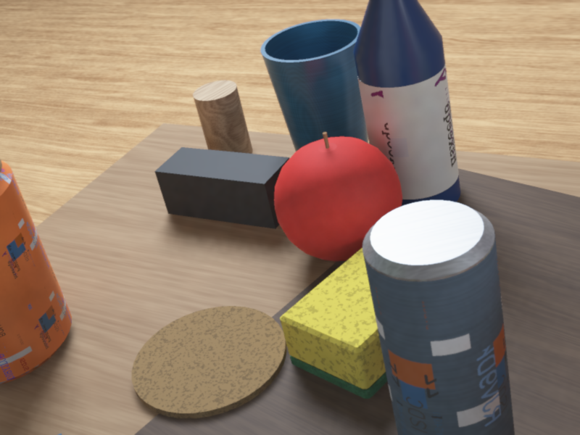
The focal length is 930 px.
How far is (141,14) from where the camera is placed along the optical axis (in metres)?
3.217

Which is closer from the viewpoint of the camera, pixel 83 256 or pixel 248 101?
pixel 83 256

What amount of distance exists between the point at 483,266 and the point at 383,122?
247mm

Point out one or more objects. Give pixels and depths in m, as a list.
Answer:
- cylinder (222, 117): 0.720 m
- block (221, 185): 0.651 m

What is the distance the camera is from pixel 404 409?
403 millimetres

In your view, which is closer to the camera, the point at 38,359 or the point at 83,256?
the point at 38,359

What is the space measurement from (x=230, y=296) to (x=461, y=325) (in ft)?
0.822

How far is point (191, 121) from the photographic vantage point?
7.893 ft

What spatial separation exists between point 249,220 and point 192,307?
92 mm

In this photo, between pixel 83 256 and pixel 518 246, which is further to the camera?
pixel 83 256

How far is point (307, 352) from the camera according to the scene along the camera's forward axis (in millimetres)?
505

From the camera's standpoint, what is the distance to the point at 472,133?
6.758 ft

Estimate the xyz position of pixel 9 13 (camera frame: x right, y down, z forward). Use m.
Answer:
(-1.071, -0.778, 3.549)

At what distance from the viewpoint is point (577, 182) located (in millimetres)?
623

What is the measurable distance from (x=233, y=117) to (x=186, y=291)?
6.84 inches

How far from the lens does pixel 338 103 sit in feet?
2.111

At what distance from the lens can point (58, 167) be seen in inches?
91.98

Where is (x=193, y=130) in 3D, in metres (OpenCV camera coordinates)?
(-0.084, -0.076, 0.810)
